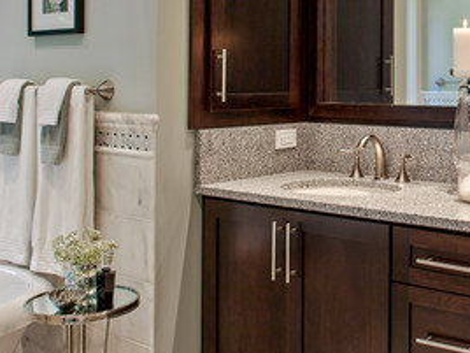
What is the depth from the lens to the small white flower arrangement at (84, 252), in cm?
206.2
